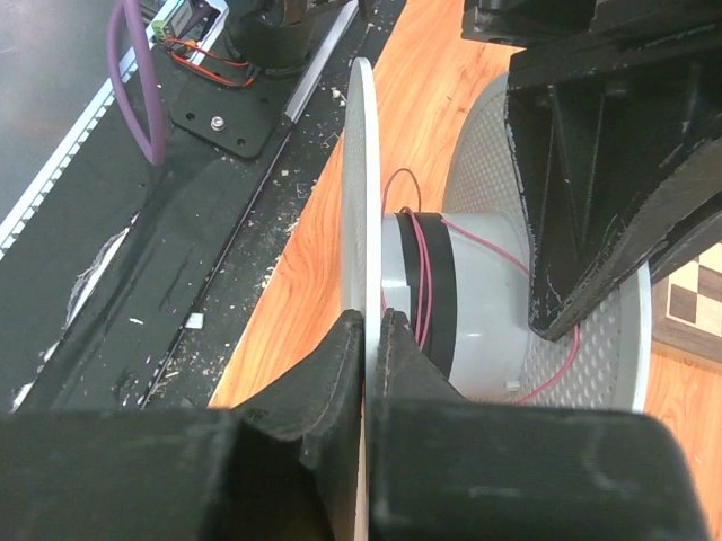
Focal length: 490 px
The photo places the point at [197, 67] at a depth of 372 millimetres.
The actual distance between the point at [401, 122] and the point at [533, 306] is close to 296 millimetres.
From the viewpoint of this photo, the point at [401, 122] is 419 millimetres away.
The point at [334, 59] sits 431 millimetres from the camera.
The estimated depth of the point at [337, 187] from the camera is 388 millimetres.
The range from the camera to the point at [43, 117] is 341 millimetres.
From where the picture was taken, the point at [533, 306] is about 159 millimetres away.
